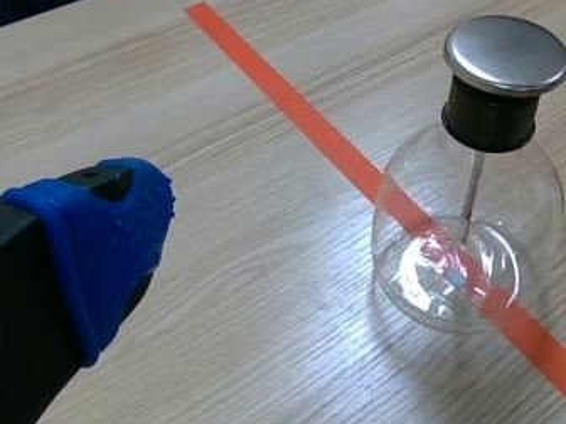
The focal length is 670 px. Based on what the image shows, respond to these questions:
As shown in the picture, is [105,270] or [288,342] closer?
[105,270]

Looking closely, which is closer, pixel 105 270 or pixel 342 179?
pixel 105 270

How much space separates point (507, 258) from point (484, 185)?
1.66 inches

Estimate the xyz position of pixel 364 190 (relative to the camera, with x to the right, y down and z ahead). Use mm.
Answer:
(50, -13, 405)

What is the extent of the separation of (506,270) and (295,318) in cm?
11.4

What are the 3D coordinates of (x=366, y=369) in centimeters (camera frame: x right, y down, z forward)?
(4.2, 7.8, 33.4)

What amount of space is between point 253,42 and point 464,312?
0.279m

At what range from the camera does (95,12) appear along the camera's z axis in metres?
0.545

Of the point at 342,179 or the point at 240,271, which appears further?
the point at 342,179

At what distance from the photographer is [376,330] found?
1.135 feet

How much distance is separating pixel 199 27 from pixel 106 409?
0.303 m

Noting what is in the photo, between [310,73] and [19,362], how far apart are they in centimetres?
41.1

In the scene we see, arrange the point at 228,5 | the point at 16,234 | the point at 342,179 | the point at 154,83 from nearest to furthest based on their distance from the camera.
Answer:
the point at 16,234 → the point at 342,179 → the point at 154,83 → the point at 228,5

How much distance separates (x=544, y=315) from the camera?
34.0 cm

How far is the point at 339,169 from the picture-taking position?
417mm

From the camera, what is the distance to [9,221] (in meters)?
0.086

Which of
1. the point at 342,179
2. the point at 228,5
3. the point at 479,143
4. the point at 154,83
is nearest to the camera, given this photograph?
the point at 479,143

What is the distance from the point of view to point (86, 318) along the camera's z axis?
0.319 ft

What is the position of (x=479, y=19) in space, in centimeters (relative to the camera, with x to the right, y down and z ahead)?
(7.8, -7.8, 25.4)

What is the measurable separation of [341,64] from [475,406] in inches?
10.44

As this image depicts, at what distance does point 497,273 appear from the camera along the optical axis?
0.303 metres

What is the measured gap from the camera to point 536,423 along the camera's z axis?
30.7cm

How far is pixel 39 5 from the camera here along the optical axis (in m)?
0.585
